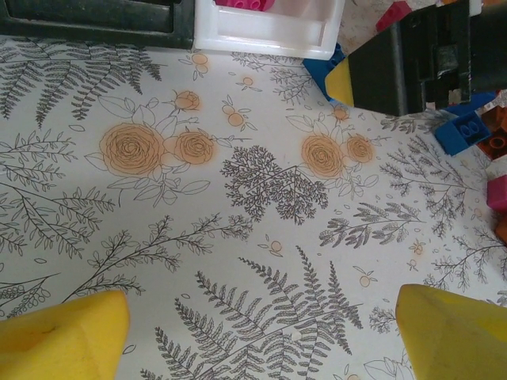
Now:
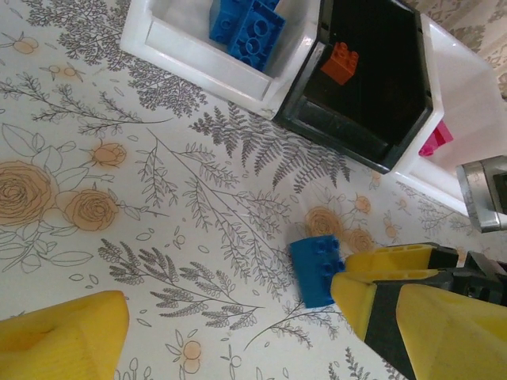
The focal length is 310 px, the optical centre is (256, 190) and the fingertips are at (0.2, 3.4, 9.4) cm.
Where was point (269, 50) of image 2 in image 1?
out of view
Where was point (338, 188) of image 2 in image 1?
[145, 93]
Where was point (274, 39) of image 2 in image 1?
out of view
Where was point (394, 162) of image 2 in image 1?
[190, 27]
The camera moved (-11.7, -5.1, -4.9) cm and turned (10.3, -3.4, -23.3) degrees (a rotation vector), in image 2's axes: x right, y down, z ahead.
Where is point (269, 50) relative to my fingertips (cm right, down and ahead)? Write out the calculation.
Same point in image 1: out of view, so can't triangulate
Depth by eye ≈ 25.7 cm
Right of the camera = (x − centre x) × depth ÷ focal length = (269 − 256) × 25.7 ÷ 310 = 1.1 cm
Down from the camera = (y − centre y) × depth ÷ focal length = (50 − 190) × 25.7 ÷ 310 = -11.6 cm
From the fingertips = (right, down, depth) − fingertips = (1.1, -11.6, 25.7) − (0.2, 3.4, 9.4) = (0.9, -15.0, 16.3) cm
Between the fingers? no
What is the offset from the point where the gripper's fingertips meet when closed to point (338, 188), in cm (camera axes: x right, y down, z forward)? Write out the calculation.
Same point in image 1: (145, 93)
Lens distortion: small
Without the rotation = (145, 93) rotated by (-10.3, 3.4, 23.3) degrees = (203, 121)
Parallax in x = 203 − 338 = -135 px
Pixels from centre = 203 − 256 = -53 px
Depth = (focal length × move right − pixels from centre × move ahead) ÷ parallax = (310 × (-11.7) − (-53) × (-4.9)) ÷ (-135) = (-3627 − 259.7) ÷ (-135) = -3886.7 ÷ (-135) = 28.8 cm
Right of the camera = (x − centre x) × depth ÷ focal length = (338 − 256) × 28.8 ÷ 310 = 7.6 cm
Down from the camera = (y − centre y) × depth ÷ focal length = (188 − 190) × 28.8 ÷ 310 = -0.2 cm
From the fingertips = (right, down, depth) − fingertips = (7.6, -0.2, 28.8) − (0.2, 3.4, 9.4) = (7.4, -3.6, 19.4) cm
Between the fingers? no
